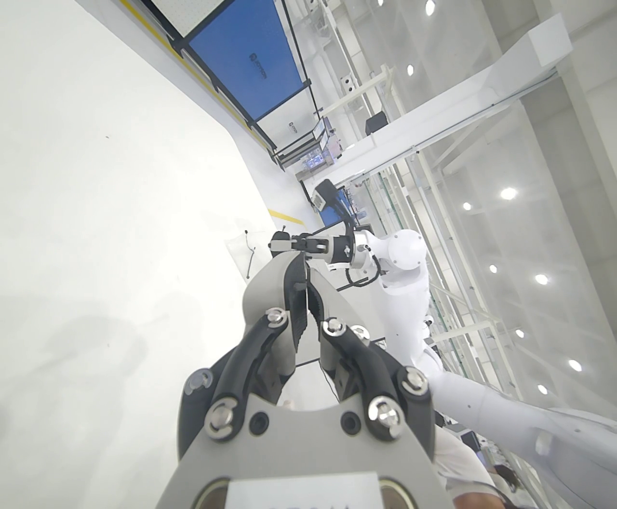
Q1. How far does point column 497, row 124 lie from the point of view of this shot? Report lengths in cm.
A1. 242 centimetres

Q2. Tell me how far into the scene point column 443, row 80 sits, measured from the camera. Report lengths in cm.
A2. 273 centimetres

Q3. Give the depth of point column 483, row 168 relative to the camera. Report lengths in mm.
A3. 2879 millimetres

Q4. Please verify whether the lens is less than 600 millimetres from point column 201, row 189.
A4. Yes

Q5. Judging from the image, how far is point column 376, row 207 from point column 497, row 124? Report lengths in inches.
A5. 92 inches

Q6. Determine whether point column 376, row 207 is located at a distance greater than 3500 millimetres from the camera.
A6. Yes

